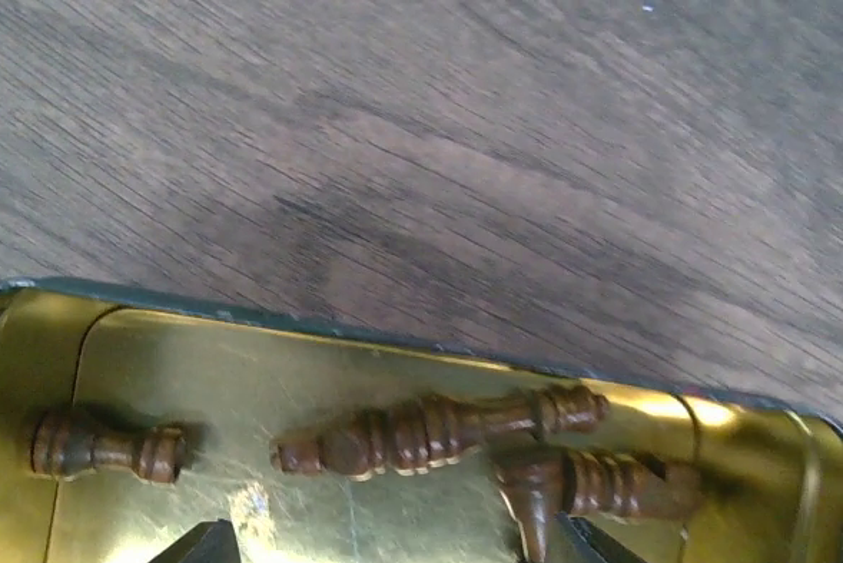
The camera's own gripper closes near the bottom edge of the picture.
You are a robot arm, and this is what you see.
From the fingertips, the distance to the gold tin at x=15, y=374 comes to 8.8 centimetres.
